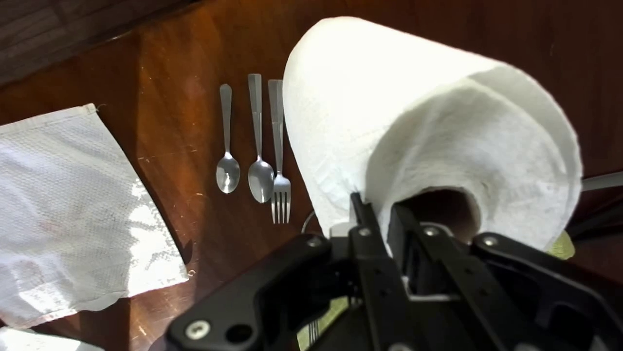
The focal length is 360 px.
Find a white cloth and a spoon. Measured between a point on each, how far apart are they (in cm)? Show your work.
White cloth: at (89, 254), depth ≈ 49.3 cm
Spoon: at (228, 168), depth ≈ 45.2 cm
Difference across the image ≈ 23.2 cm
Depth difference = 49.3 - 45.2 = 4.1 cm
Straight-line distance = sqrt(difference across the image^2 + depth difference^2) = sqrt(23.2^2 + 4.1^2) = 23.6 cm
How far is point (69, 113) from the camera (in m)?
0.420
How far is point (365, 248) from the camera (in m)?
0.115
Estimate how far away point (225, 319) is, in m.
0.086
